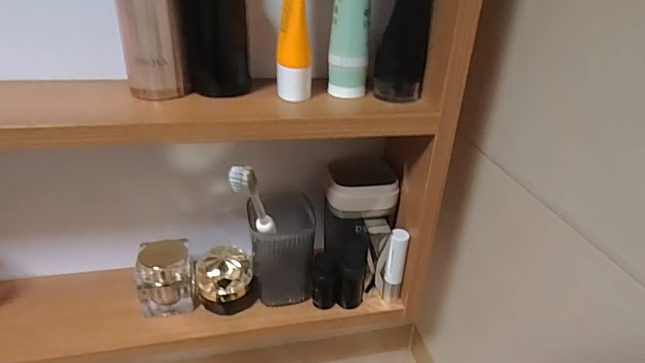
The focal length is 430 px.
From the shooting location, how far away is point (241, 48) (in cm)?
32.8

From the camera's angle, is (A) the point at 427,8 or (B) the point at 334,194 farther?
(B) the point at 334,194

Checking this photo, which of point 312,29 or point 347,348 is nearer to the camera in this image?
point 312,29

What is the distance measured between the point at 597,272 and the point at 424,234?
0.13 m

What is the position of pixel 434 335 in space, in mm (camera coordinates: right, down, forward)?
(145, 198, 548)

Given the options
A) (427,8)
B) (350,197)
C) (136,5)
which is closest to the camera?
(136,5)

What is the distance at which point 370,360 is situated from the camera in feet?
2.29

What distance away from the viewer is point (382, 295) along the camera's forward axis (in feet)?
1.39

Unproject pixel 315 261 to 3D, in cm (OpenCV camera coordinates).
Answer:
(-0.6, 7.4, 39.3)

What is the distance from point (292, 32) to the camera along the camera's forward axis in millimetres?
304

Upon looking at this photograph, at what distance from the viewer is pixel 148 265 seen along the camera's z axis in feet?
1.25

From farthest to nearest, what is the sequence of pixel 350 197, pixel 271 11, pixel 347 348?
pixel 347 348 > pixel 350 197 > pixel 271 11

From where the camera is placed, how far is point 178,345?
1.293ft

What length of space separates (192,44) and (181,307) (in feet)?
0.79

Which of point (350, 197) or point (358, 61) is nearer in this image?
point (358, 61)

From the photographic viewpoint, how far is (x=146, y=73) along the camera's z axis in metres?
0.31

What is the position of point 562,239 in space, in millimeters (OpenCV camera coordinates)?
(182, 44, 319)

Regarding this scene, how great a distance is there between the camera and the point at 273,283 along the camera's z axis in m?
0.39

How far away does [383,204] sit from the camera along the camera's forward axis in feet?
1.30

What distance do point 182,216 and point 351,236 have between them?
173 mm

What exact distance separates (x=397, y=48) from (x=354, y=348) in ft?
1.51

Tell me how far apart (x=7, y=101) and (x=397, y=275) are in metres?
0.38

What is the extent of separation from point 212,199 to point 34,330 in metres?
0.19
